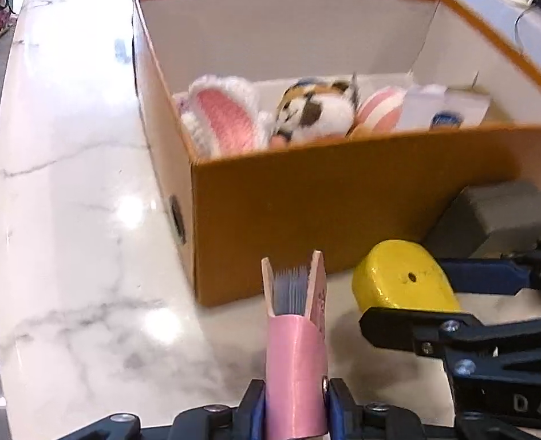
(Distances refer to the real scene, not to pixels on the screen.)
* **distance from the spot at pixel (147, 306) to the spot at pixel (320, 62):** 284mm
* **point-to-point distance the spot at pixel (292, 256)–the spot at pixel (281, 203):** 51mm
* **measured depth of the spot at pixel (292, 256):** 243mm
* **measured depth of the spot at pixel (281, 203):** 202mm
